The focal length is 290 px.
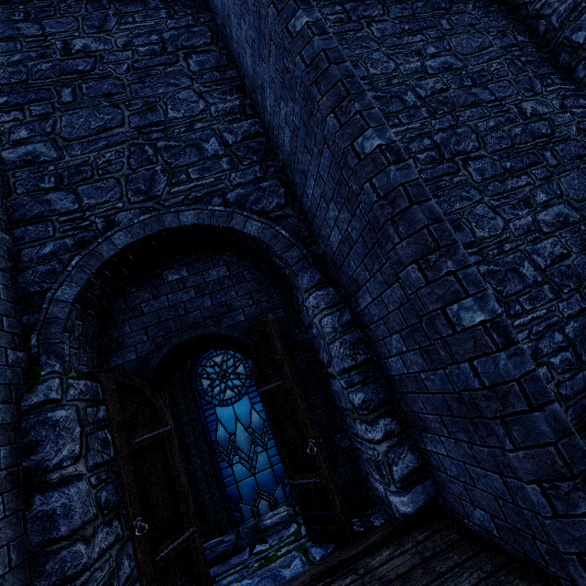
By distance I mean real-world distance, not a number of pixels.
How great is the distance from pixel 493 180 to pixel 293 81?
3.63 m

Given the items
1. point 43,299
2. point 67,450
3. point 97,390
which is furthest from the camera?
point 97,390

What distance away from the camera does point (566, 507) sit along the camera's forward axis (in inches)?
64.8

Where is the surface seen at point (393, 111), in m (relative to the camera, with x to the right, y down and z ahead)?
(1.71, -3.09, 4.98)

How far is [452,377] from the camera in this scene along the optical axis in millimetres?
2129

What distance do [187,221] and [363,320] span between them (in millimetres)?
2568

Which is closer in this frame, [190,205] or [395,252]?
[395,252]

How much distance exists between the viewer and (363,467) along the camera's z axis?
3732 millimetres

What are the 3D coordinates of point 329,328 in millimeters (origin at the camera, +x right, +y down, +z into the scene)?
(423, 412, 3428)

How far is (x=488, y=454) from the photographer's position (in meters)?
2.03

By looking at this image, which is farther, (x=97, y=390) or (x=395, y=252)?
(x=97, y=390)

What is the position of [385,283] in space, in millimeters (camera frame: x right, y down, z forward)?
(817, -85, 2602)

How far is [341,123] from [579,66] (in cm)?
658

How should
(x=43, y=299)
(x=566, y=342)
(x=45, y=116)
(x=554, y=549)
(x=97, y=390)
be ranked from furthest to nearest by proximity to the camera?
(x=45, y=116), (x=566, y=342), (x=97, y=390), (x=43, y=299), (x=554, y=549)

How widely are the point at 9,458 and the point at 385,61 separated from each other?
25.0 feet

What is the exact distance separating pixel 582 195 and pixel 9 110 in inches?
351

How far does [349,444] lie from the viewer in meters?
3.86

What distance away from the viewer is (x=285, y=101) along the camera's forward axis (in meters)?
3.40

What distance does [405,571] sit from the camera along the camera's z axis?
2.46 metres

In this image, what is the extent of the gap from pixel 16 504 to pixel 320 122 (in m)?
4.31

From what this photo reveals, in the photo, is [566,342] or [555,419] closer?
[555,419]

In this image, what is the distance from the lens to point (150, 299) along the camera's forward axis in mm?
4223

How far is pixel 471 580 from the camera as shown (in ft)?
6.98
